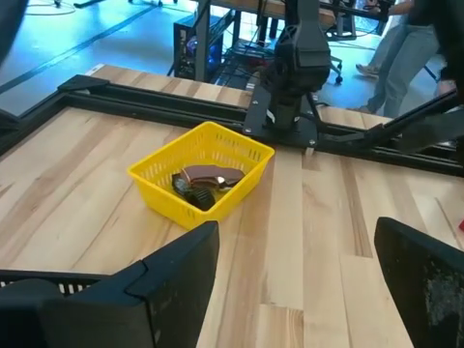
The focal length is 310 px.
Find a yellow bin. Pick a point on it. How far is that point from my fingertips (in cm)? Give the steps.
Where the fingertips would meet: at (301, 231), depth ≈ 11.0 cm
Yellow bin: at (242, 145), depth ≈ 43.7 cm
Forward = object depth − fingertip depth = 43.7 − 11.0 = 32.7 cm
Right of the fingertips ≈ -5.3 cm
Down from the fingertips ≈ -6.3 cm
Distance = √(forward² + right² + down²) = √(32.7² + (-5.3)² + (-6.3)²) = 33.7 cm
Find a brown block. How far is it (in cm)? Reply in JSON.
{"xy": [207, 178], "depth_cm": 38.6}
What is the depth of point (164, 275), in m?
0.066
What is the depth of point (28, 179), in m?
0.382
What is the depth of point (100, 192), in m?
0.386
